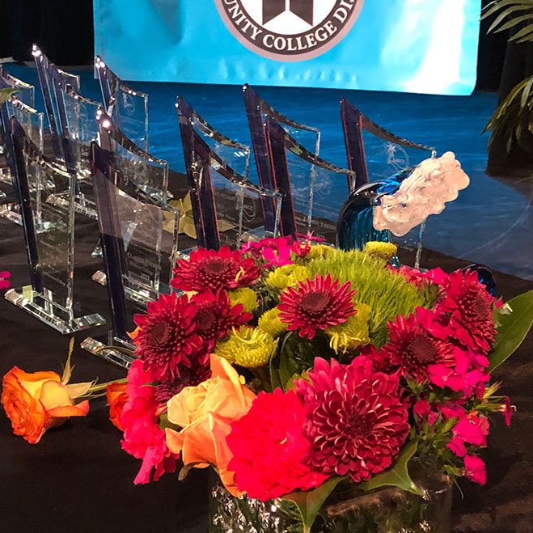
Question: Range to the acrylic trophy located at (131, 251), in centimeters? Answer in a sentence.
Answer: The depth of the acrylic trophy located at (131, 251) is 122.5 centimeters.

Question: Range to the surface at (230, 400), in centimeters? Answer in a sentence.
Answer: The depth of the surface at (230, 400) is 79.8 centimeters.

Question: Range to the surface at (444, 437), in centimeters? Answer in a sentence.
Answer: The depth of the surface at (444, 437) is 81.8 centimeters.

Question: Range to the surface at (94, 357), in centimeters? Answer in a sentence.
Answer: The depth of the surface at (94, 357) is 122.4 centimeters.

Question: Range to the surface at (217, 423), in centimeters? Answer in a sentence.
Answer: The depth of the surface at (217, 423) is 79.4 centimeters.

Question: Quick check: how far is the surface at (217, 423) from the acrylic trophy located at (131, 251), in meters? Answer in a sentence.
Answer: The estimated distance from the acrylic trophy located at (131, 251) to the surface at (217, 423) is 0.455 meters.

